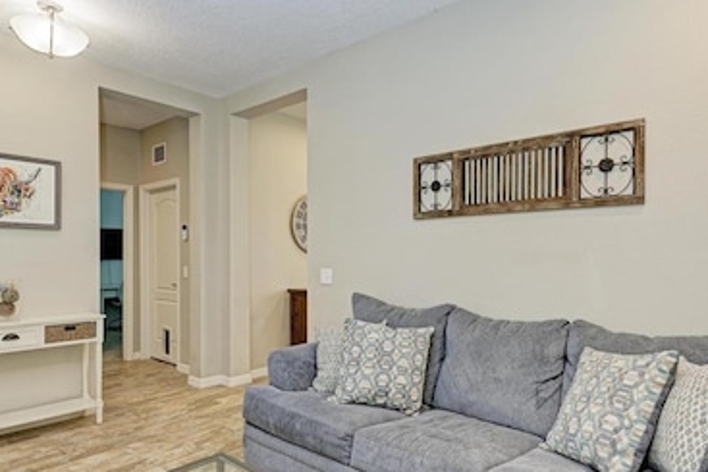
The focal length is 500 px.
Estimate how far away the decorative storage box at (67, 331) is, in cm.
349.6
